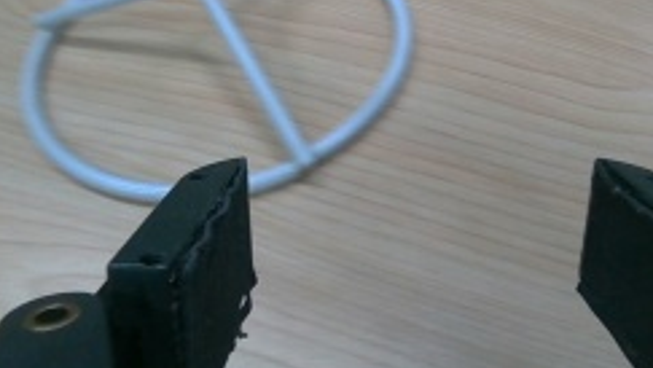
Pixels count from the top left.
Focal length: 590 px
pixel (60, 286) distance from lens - 16.2 centimetres
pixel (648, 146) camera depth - 16.8 centimetres
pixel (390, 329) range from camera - 14.5 centimetres
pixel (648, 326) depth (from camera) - 8.0 centimetres
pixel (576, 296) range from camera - 14.5 centimetres
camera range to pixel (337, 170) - 17.5 centimetres
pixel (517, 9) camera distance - 20.9 centimetres
